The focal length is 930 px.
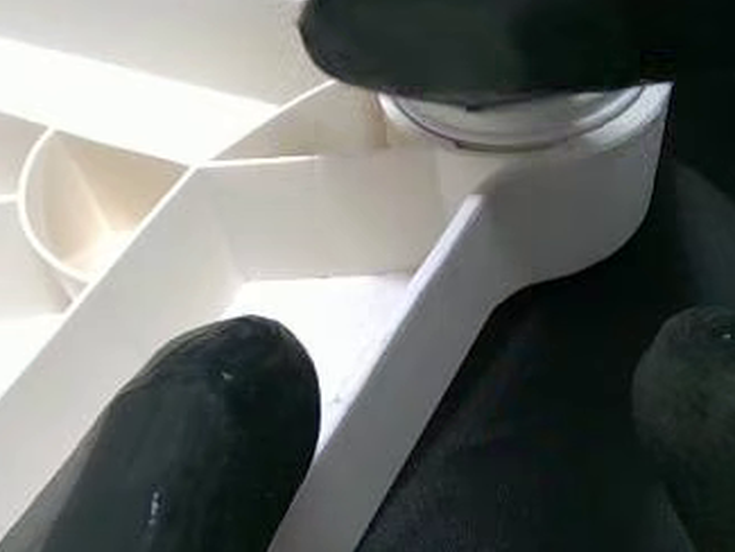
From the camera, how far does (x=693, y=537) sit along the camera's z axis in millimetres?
87

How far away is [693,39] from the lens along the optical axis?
4.45 inches

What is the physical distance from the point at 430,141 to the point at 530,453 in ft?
0.184

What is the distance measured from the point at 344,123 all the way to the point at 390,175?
0.053 feet

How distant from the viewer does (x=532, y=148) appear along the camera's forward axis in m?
0.145

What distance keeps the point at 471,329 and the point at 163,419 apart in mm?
91

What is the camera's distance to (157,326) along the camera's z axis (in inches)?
6.18

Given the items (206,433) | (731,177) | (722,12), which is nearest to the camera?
(206,433)

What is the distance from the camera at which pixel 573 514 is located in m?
0.150

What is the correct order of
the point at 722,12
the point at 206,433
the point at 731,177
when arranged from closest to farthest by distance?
1. the point at 206,433
2. the point at 722,12
3. the point at 731,177

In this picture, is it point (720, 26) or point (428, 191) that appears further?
point (428, 191)

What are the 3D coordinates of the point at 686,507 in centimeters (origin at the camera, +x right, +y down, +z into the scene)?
(3.1, 2.3, 8.9)

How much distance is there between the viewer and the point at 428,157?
0.495ft

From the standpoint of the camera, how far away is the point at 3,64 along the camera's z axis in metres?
0.236

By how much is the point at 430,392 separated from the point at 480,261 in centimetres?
2.3

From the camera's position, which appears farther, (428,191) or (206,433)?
(428,191)

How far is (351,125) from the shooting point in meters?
0.165

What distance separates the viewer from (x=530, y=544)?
0.148 m

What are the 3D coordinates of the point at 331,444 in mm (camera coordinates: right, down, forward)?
(-5, 22, 118)

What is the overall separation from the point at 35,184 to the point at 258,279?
0.142 feet

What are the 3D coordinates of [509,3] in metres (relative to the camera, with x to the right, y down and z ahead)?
(0.018, -0.034, 0.114)

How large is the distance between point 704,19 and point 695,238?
3.16 inches

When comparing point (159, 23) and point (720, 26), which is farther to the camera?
point (159, 23)
